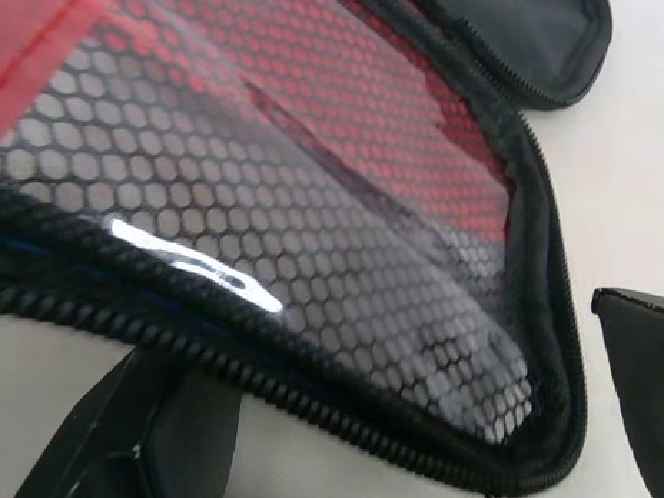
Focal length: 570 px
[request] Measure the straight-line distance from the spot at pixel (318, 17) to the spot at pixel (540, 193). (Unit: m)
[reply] 0.079
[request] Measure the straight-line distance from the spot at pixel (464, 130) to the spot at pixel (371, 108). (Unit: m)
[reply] 0.032
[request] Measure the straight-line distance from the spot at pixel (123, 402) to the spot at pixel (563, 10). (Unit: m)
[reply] 0.236
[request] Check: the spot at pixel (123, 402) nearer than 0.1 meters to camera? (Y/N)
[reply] Y
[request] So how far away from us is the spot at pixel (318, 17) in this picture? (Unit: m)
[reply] 0.151
